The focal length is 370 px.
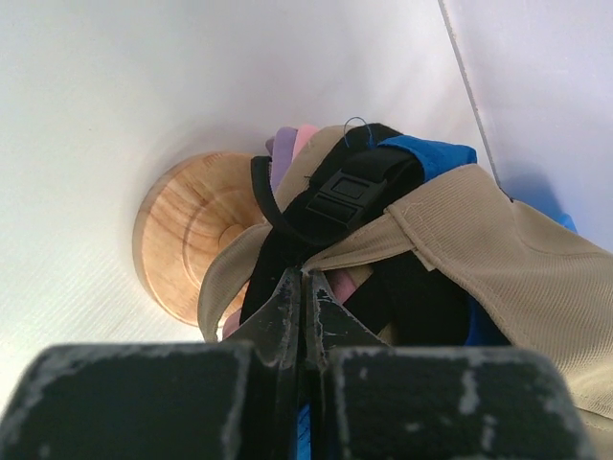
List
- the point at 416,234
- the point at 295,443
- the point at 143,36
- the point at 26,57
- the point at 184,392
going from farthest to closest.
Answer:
1. the point at 143,36
2. the point at 26,57
3. the point at 416,234
4. the point at 295,443
5. the point at 184,392

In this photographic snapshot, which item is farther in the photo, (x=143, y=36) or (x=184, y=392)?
(x=143, y=36)

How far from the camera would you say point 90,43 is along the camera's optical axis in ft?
0.79

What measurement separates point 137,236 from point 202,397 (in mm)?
279

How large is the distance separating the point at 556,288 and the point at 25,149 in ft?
0.96

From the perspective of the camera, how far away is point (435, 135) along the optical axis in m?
0.52

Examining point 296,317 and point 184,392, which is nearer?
point 184,392

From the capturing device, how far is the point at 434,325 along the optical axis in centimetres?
14.1

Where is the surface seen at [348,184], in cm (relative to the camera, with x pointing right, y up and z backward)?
(1.7, 2.0, -16.1)

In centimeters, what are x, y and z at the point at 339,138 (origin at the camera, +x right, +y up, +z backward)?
(1.5, 4.7, -18.8)

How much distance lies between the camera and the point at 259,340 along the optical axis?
0.08 m

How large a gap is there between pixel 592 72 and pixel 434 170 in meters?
0.46

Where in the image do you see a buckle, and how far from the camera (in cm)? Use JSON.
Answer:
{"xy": [354, 187], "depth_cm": 15.9}

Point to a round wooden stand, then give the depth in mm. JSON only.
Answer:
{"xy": [182, 240], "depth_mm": 292}

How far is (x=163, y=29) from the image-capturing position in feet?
0.88

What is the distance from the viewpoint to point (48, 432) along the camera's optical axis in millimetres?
30

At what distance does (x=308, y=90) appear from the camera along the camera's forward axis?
1.191 feet

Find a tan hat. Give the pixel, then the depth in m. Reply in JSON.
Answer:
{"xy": [499, 259], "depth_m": 0.149}

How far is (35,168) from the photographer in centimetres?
23.5

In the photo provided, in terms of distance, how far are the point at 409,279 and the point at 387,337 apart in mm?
24
